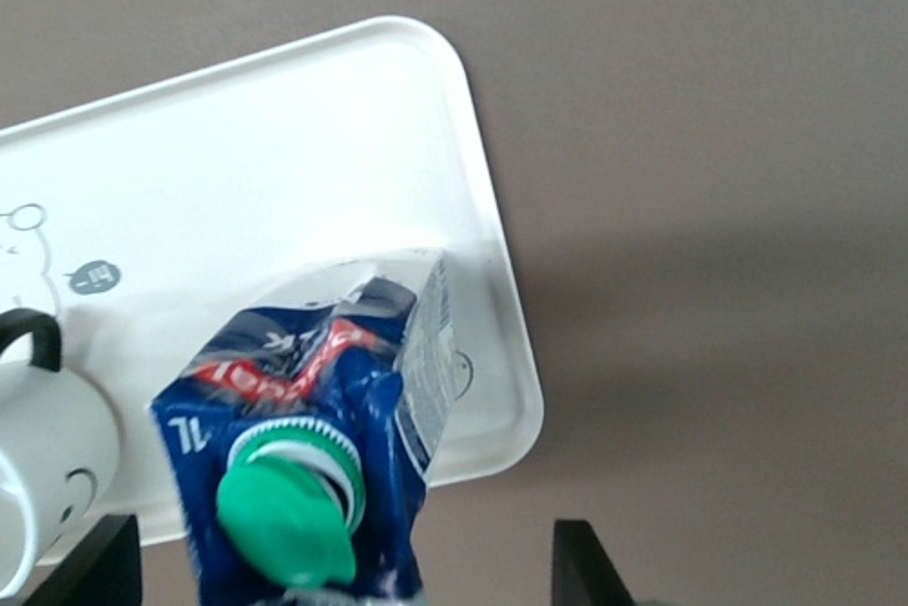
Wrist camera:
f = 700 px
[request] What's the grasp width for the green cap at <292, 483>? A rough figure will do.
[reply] 3 centimeters
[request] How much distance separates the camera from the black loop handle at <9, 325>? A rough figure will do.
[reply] 31 centimeters
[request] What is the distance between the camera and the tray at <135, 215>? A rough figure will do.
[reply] 35 centimeters
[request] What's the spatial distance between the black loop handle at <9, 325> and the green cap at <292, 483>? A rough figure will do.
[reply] 22 centimeters
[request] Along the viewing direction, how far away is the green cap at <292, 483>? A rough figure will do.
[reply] 14 centimeters
